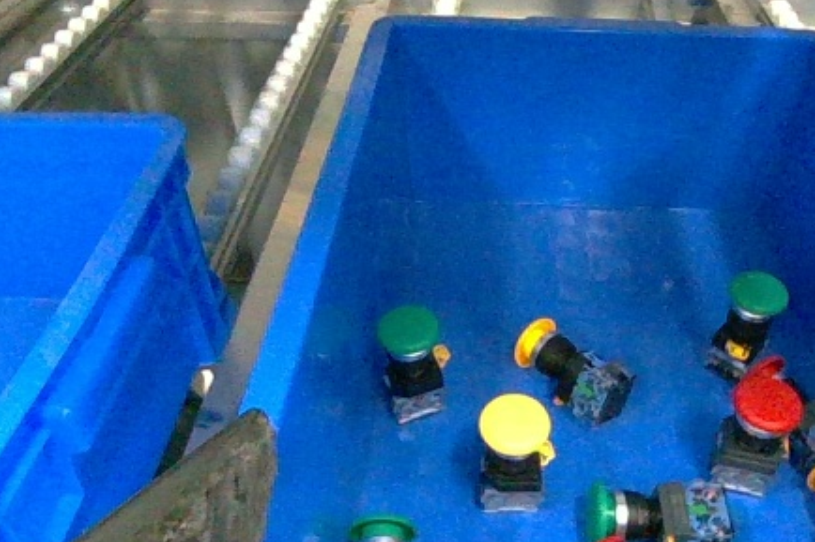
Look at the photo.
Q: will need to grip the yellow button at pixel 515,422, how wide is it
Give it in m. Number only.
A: 0.04
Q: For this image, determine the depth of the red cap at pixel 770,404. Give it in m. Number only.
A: 0.43
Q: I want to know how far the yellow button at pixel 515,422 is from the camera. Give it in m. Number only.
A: 0.43
